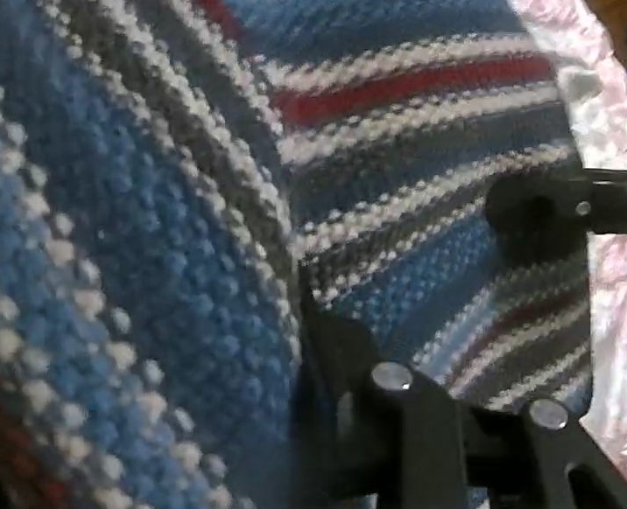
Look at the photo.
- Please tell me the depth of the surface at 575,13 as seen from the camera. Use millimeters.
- Maybe 526 mm.
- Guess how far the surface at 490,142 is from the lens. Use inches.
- About 7.7 in from the camera.
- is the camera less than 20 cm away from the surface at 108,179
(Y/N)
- Y
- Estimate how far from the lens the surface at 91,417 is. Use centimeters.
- 7.3 cm or so.
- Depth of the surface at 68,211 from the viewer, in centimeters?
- Looks like 8.2 cm.
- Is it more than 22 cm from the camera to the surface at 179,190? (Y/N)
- N
